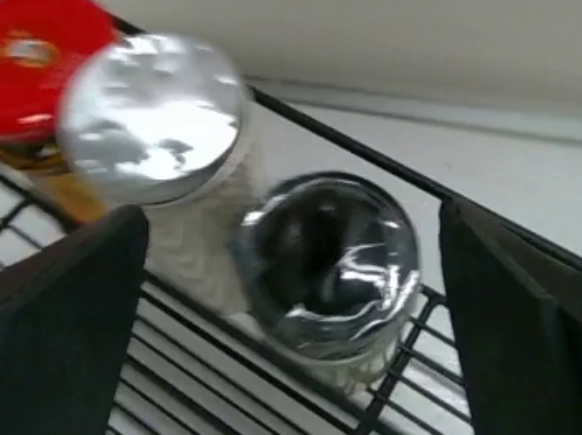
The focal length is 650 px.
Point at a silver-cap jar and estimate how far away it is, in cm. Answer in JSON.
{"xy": [155, 119], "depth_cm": 19.8}
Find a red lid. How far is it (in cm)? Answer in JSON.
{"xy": [12, 51], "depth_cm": 22.8}
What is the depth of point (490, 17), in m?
0.464
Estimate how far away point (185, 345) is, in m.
0.447
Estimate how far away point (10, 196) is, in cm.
50.9
